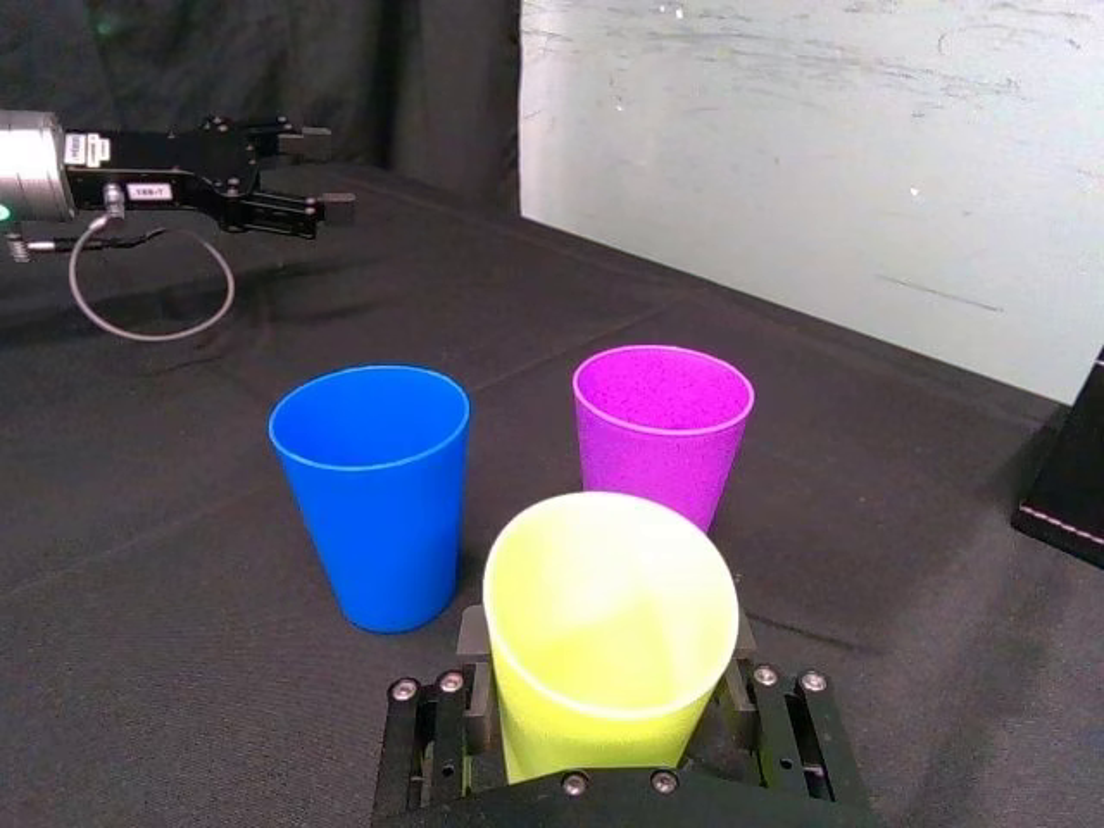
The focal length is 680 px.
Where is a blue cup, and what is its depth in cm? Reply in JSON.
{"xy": [376, 492], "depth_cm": 20.0}
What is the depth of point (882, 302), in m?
0.717
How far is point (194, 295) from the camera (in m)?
0.498
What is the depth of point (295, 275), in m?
0.541
